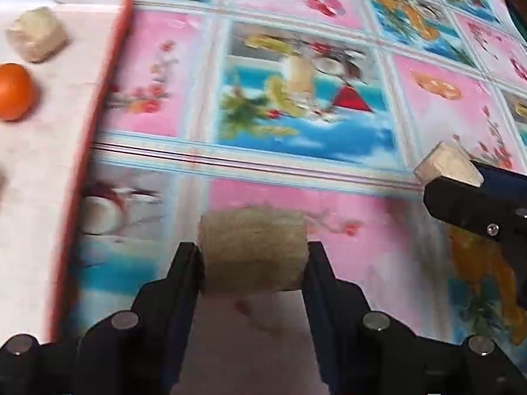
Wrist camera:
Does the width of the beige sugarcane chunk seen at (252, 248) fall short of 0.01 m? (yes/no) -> no
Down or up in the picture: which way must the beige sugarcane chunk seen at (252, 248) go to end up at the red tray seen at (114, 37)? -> up
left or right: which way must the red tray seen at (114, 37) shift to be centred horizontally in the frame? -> right
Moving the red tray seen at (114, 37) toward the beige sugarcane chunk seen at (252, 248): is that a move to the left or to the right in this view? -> right
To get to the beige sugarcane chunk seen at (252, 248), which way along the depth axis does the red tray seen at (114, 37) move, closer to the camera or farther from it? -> closer
